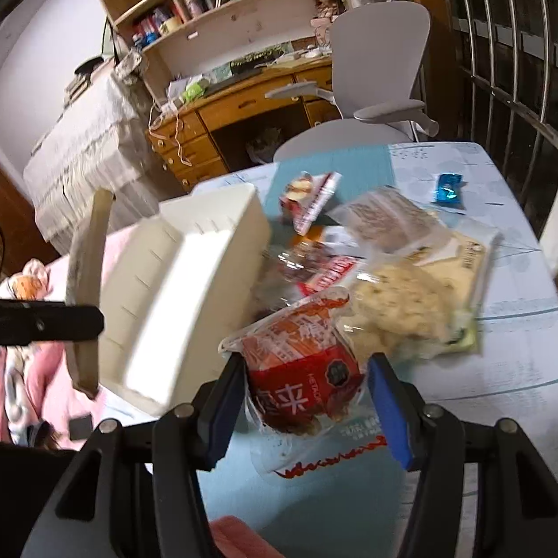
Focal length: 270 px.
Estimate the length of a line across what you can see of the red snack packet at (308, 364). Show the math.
Physical size: about 4.5 cm
Opposite edges: (249, 392), (348, 346)
Size in pixels = sqrt((348 - 249)^2 + (392 - 346)^2) = 109 px
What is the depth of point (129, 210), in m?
1.389
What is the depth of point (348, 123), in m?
0.933
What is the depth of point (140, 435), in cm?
6.4
